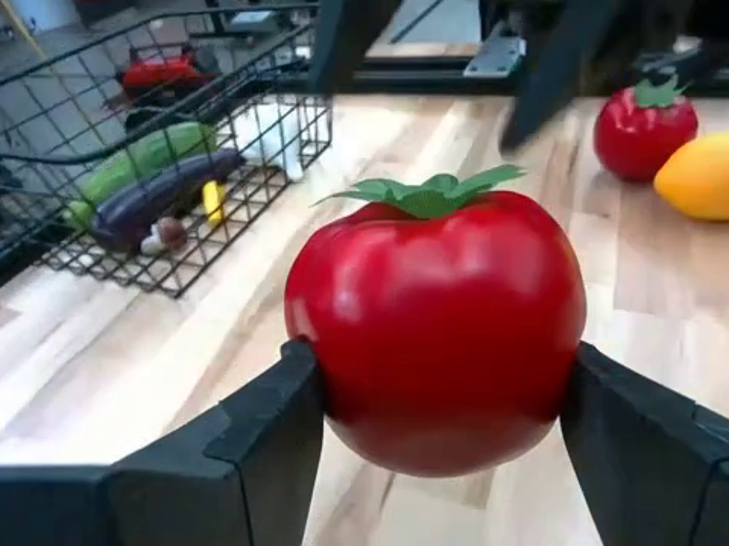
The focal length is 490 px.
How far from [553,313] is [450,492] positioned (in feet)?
0.518

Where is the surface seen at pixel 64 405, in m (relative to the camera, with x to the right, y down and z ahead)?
(-0.176, 0.078, 0.300)

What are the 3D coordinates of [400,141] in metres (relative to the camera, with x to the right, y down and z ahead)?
(0.036, -0.128, 0.481)

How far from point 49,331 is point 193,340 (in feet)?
0.379

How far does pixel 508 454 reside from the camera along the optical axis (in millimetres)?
96

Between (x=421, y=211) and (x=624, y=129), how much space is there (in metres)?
0.307

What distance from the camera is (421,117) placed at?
51.5cm

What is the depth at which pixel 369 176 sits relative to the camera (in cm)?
44.2

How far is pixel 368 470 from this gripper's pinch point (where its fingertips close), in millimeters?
145

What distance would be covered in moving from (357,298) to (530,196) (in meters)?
0.322

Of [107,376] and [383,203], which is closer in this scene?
[383,203]

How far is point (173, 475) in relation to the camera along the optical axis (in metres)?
0.048

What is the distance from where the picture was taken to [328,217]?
40.2 centimetres

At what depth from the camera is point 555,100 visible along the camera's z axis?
5.71 inches

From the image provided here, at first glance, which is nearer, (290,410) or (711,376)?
(290,410)

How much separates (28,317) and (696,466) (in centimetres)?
42.4

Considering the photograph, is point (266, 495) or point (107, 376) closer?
point (266, 495)

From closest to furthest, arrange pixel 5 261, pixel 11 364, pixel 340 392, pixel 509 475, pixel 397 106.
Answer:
pixel 340 392
pixel 509 475
pixel 11 364
pixel 5 261
pixel 397 106

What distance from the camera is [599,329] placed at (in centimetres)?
26.8

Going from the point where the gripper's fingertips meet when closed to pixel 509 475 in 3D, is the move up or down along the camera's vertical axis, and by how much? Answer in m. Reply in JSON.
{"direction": "down", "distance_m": 0.071}

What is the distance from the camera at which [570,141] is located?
1.404ft

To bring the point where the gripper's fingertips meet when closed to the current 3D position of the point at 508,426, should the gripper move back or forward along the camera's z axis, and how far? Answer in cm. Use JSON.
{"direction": "back", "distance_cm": 1.8}

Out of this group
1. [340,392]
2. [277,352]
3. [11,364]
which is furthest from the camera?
[11,364]

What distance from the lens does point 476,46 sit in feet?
2.077

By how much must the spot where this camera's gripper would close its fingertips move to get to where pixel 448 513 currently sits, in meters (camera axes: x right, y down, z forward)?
(0.019, 0.084, 0.101)

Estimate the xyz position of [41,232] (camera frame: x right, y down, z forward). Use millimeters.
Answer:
(-274, -34, 437)
